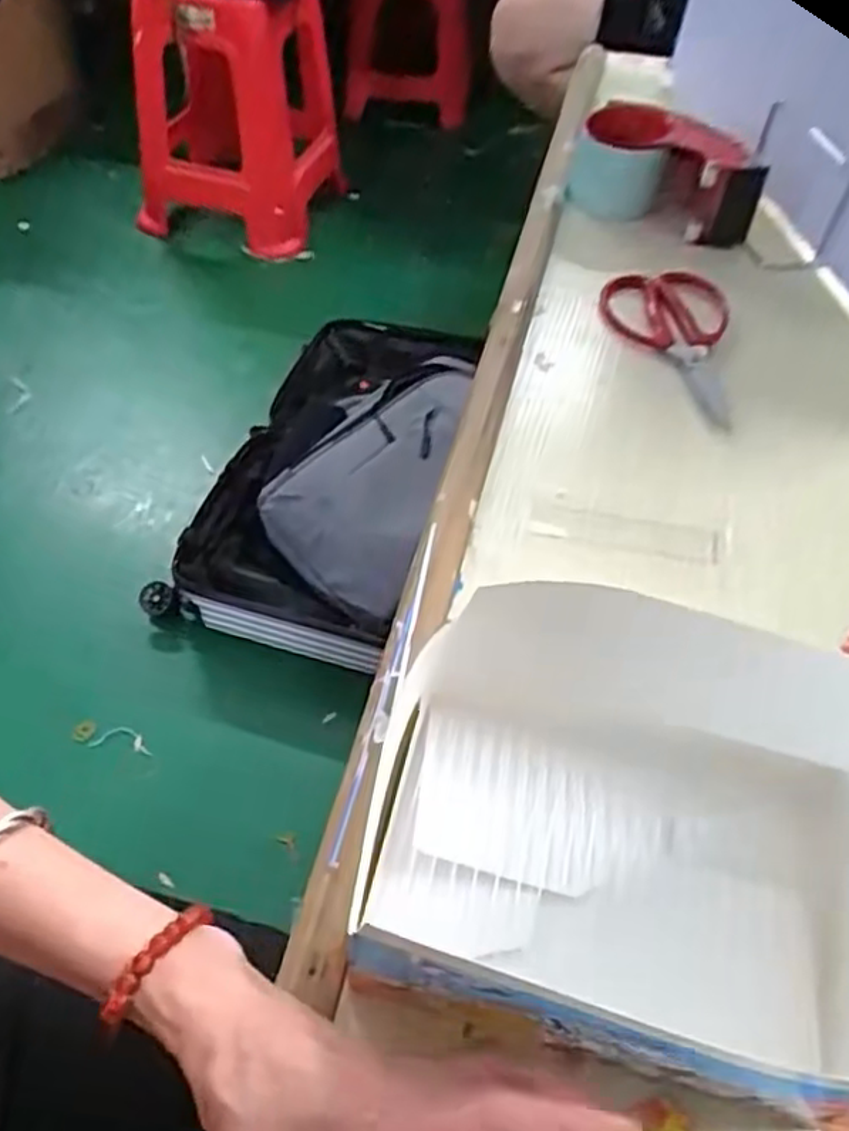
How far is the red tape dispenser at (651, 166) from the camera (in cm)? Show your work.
Opposite edges: (576, 143), (760, 197)
Real span: about 16.5 cm
Span in pixels = sqrt((760 - 576)^2 + (197 - 143)^2) = 192 px
Focal length: about 840 px
Depth = focal length * real span / span in pixels = 840 * 16.5 / 192 = 72.2 cm
